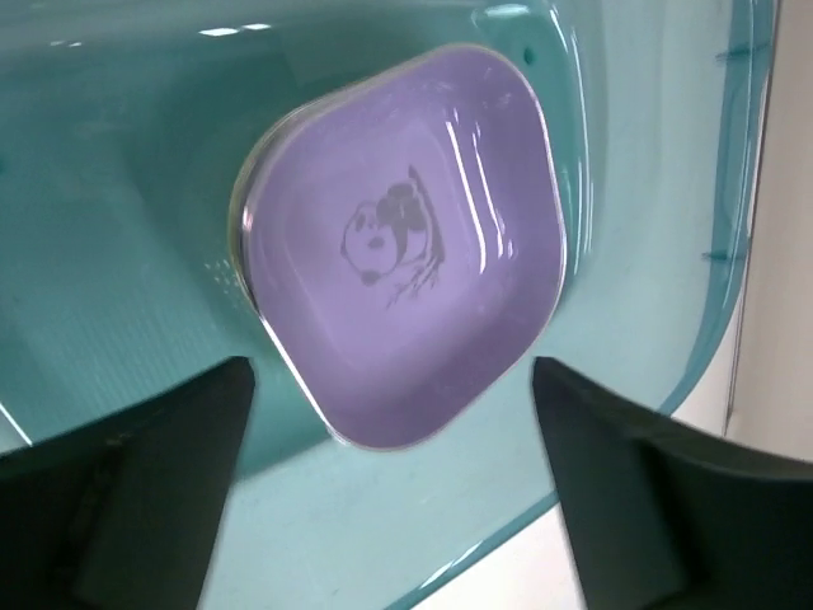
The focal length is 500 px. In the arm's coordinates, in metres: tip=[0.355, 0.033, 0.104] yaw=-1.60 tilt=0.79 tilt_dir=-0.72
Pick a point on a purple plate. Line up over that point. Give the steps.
Purple plate: pixel (399, 231)
Going straight down, the gripper lands at: (308, 310)
Gap right in the picture ≈ 0.045 m
Gap up in the picture ≈ 0.028 m
Picture right, in the arm's axes = (cos(yaw), sin(yaw)) = (cos(-1.60), sin(-1.60)) = (-0.029, -1.000)
Picture up, in the arm's axes = (-sin(yaw), cos(yaw)) = (1.000, -0.029)
Move = gap right × picture right + gap up × picture up = 0.045 × (-0.029, -1.000) + 0.028 × (1.000, -0.029) = (0.027, -0.046) m
Target = tip + move = (0.355, 0.033) + (0.027, -0.046) = (0.382, -0.013) m
Distance to move = √(0.027² + (-0.046)²) = 0.053 m
Lined up before moving (within 0.02 m)? 0.053 ≥ 0.02, so no
